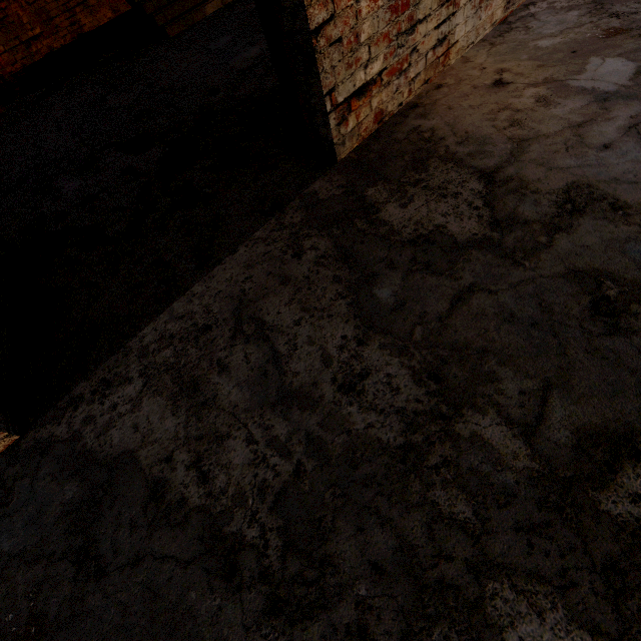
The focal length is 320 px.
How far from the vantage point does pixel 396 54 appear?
6.84ft

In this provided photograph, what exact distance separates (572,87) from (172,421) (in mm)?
3006

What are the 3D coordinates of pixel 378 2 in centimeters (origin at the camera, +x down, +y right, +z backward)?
(-179, 32, -180)

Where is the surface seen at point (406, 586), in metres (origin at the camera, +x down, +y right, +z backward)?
(0.79, 0.26, -0.96)

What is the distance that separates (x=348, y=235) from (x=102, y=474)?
1635 millimetres

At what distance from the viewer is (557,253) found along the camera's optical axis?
1.42 meters

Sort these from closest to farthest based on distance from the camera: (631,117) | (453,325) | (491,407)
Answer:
(491,407) → (453,325) → (631,117)

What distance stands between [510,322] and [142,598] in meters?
1.69

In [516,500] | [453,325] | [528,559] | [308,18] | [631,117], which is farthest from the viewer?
[631,117]

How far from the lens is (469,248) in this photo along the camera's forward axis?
5.08 ft

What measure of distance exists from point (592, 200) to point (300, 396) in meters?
1.65

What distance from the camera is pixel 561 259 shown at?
55.1 inches

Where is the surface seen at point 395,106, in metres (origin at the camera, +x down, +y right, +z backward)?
(-1.55, 0.54, -2.32)

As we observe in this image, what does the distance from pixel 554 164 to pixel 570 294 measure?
86 centimetres

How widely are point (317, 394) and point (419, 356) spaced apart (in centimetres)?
45

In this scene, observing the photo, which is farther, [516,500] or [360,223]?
[360,223]

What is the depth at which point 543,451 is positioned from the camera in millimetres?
1051

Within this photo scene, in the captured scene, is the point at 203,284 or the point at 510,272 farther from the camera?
the point at 203,284

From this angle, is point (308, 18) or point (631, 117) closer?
point (308, 18)

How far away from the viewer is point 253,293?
5.70 ft

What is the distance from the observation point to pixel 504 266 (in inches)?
57.1

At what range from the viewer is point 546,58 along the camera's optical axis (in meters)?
2.25

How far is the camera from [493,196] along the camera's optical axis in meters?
1.69
